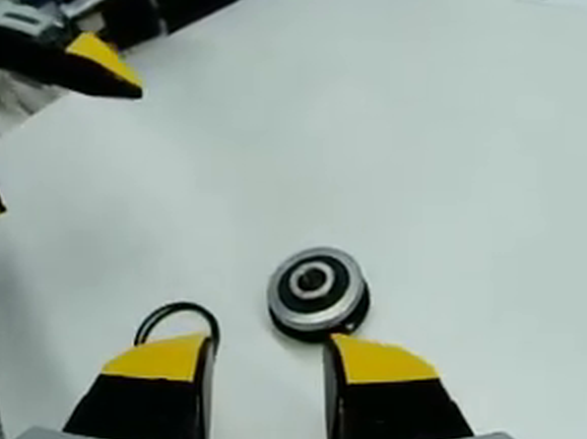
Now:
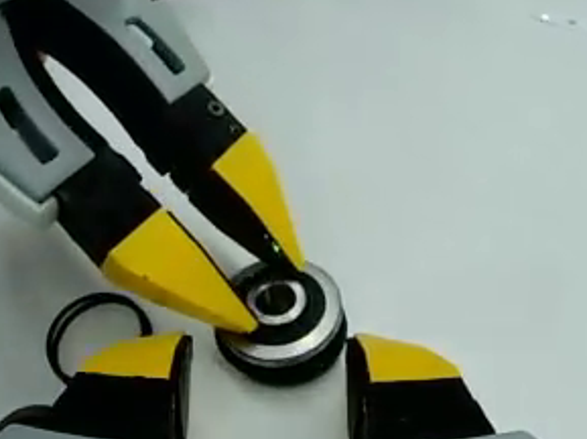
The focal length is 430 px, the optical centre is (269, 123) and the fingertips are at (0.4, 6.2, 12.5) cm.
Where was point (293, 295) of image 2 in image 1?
[324, 275]
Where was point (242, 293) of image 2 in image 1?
[286, 277]
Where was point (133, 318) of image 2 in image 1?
[201, 318]
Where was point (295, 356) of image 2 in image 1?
[330, 320]
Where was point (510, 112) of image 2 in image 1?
[497, 94]
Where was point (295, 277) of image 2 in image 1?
[324, 261]
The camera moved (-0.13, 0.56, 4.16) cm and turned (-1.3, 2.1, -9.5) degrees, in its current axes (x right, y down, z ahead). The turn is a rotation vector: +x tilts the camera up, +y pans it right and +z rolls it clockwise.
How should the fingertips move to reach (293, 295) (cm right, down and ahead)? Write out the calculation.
Match in image 1: (324, 275)
Lens distortion: small
Without the rotation = (324, 275) rotated by (1.3, -2.1, 9.5) degrees = (283, 269)
Disparity in y = 269 - 295 = -26 px
Pixels from centre = 269 - 123 = 146 px
Depth = (focal length * move down - pixels from centre * move ahead) / disparity = (430 * 0.56 - 146 * 4.16) / (-26) = (240.8 - 607.36) / (-26) = -366.56 / (-26) = 14.1 cm
Right of the camera ≈ 0.8 cm
Down from the camera ≈ 6.0 cm
Offset = (right, down, depth) - fingertips = (0.8, 6.0, 14.1) - (0.4, 6.2, 12.5) = (0.4, -0.2, 1.6) cm
If I closed now, would that point be between the fingertips? no
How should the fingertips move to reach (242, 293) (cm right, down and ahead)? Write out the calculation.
Match in image 1: (286, 277)
Lens distortion: small
Without the rotation = (286, 277) rotated by (1.3, -2.1, 9.5) degrees = (246, 266)
Disparity in y = 266 - 293 = -27 px
Pixels from centre = 266 - 123 = 143 px
Depth = (focal length * move down - pixels from centre * move ahead) / disparity = (430 * 0.56 - 143 * 4.16) / (-27) = (240.8 - 594.88) / (-27) = -354.08 / (-27) = 13.1 cm
Right of the camera ≈ -0.9 cm
Down from the camera ≈ 5.5 cm
Offset = (right, down, depth) - fingertips = (-0.9, 5.5, 13.1) - (0.4, 6.2, 12.5) = (-1.3, -0.7, 0.6) cm
If I closed now, would that point be between the fingertips? maybe
